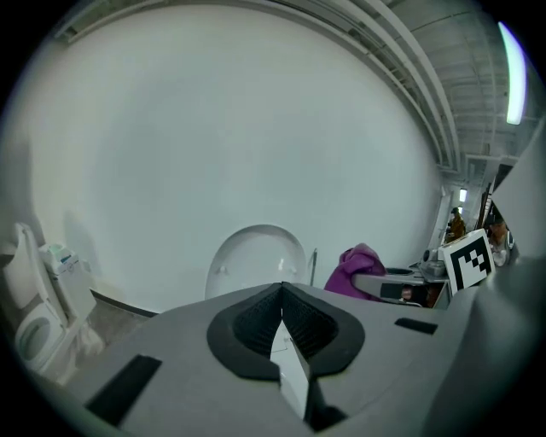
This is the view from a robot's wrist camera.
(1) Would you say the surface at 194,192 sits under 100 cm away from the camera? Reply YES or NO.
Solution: YES
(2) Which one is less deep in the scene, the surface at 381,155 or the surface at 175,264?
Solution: The surface at 175,264
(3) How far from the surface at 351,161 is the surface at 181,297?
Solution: ~154.5 cm
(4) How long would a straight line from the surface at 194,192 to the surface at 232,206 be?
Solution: ~21.3 cm
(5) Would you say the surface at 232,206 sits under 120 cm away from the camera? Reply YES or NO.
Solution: YES
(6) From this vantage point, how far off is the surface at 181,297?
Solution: ~68.5 cm
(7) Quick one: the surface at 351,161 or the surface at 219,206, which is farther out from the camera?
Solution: The surface at 351,161
